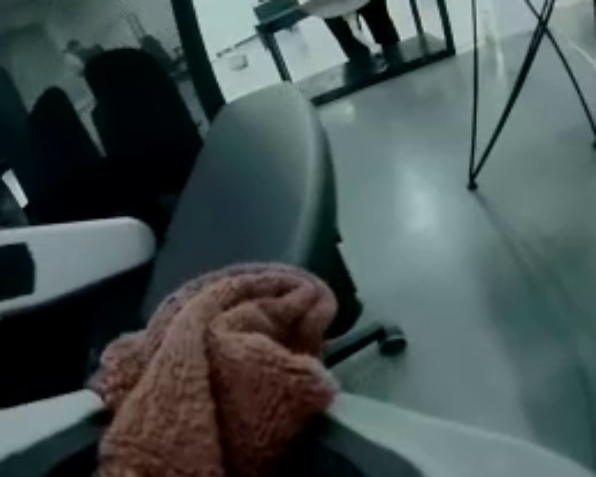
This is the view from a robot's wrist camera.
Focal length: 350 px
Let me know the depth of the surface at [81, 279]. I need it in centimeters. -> Roughly 11.5 centimeters from the viewpoint.
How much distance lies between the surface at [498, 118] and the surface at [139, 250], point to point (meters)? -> I get 1.444 meters.
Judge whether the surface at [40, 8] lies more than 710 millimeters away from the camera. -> no
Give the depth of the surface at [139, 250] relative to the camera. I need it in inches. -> 5.4 inches, roughly.
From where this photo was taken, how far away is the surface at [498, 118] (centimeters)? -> The surface at [498, 118] sits about 123.2 centimeters away.
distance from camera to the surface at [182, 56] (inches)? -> It's about 15.4 inches away.
